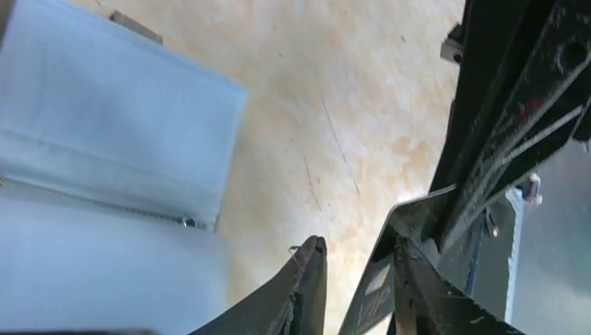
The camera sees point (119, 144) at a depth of 199 mm.
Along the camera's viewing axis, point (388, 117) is 361 mm out.
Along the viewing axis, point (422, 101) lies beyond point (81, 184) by 215 mm.
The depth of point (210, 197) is 223 mm.
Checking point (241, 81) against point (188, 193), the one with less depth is point (188, 193).
